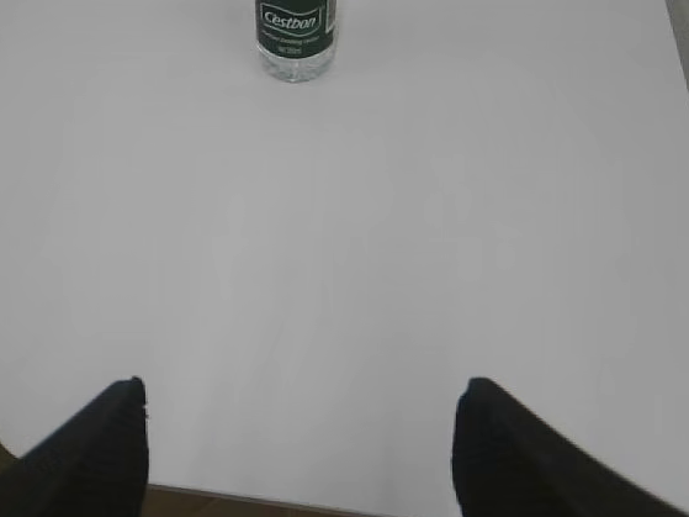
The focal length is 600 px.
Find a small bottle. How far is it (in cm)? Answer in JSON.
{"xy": [297, 36], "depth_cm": 41.8}
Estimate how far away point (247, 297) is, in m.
0.365
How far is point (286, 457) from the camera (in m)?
0.319
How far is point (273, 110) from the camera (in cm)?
44.1
